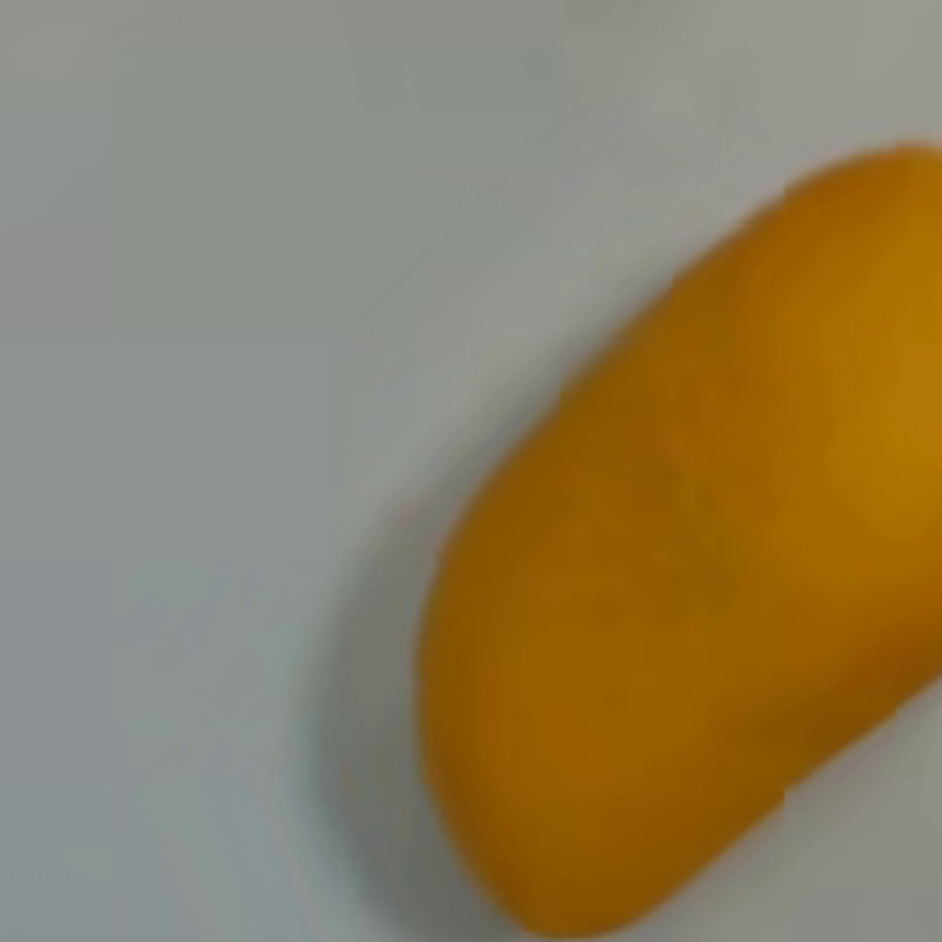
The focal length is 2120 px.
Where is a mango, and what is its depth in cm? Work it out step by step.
Position in the image: (782, 509)
Edges: (607, 353), (895, 705)
Span in the image = sqrt((895 - 607)^2 + (705 - 353)^2) = 455 px
Actual span ≈ 6.8 cm
Distance from the camera = focal length * actual span / span in the image = 2120 * 6.8 / 455 = 31.7 cm
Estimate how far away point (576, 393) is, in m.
0.321
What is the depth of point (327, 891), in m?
0.363
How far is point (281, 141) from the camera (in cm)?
35.5
